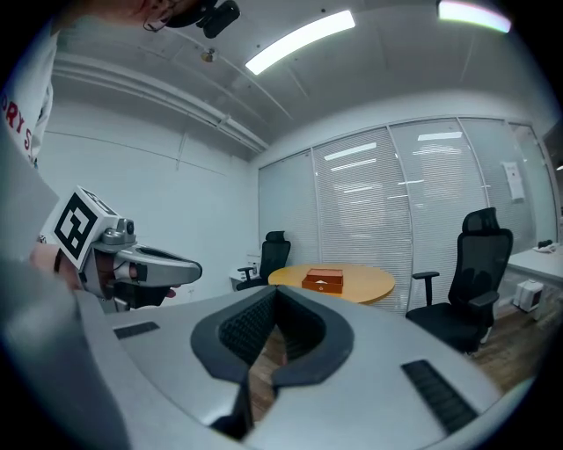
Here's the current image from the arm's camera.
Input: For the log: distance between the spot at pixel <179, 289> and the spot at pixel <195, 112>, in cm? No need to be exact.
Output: They're about 237 cm apart.
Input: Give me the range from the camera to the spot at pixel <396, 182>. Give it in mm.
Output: The camera is 1207 mm from the spot at pixel <396, 182>.
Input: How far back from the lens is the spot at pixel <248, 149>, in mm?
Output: 2601 mm, roughly.
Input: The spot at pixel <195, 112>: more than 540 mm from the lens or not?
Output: Yep
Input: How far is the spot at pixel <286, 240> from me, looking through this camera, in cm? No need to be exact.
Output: Estimated at 201 cm.
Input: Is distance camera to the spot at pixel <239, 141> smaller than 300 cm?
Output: Yep
